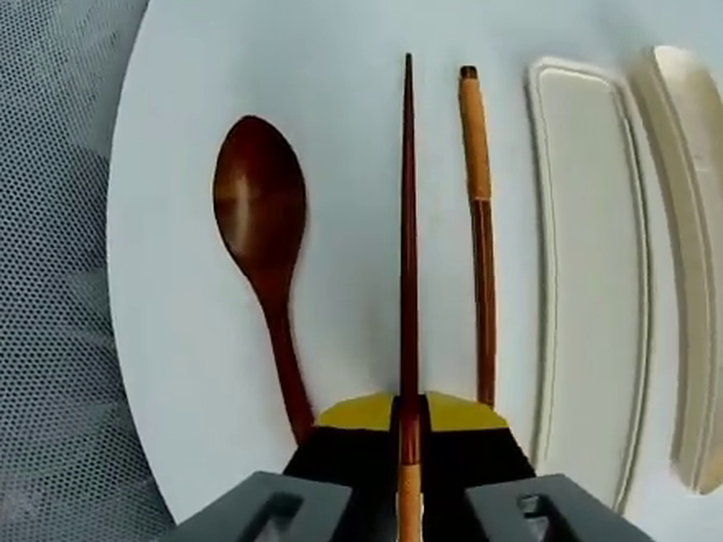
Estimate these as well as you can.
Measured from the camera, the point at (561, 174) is 12.5 cm away.
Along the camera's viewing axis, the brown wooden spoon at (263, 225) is 12.6 cm out.
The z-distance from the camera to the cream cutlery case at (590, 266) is 12.1 cm.
